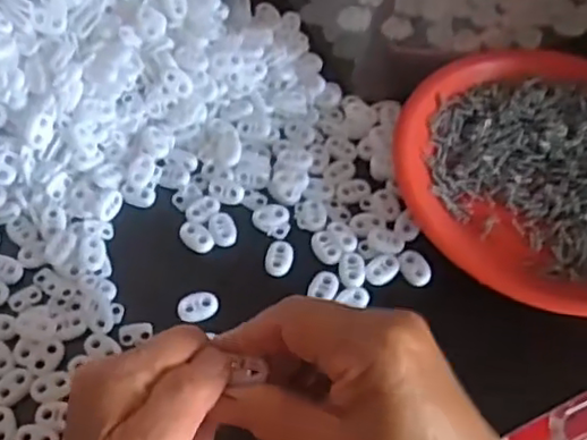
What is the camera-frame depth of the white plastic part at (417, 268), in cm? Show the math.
Edges: (414, 250), (414, 287)
Actual size across the view ≈ 2.1 cm
Size in the image = 287 - 250 = 37 px
Focal length ≈ 690 px
Depth = focal length · actual size / size in the image = 690 · 2.1 / 37 = 39.2 cm
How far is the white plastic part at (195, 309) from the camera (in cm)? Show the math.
Edges: (177, 307), (218, 307)
Actual size across the view ≈ 2.4 cm
Size in the image = 218 - 177 = 41 px
Depth = focal length · actual size / size in the image = 690 · 2.4 / 41 = 40.4 cm
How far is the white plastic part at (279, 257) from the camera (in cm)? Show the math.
Edges: (278, 240), (278, 278)
Actual size across the view ≈ 2.2 cm
Size in the image = 278 - 240 = 38 px
Depth = focal length · actual size / size in the image = 690 · 2.2 / 38 = 39.9 cm
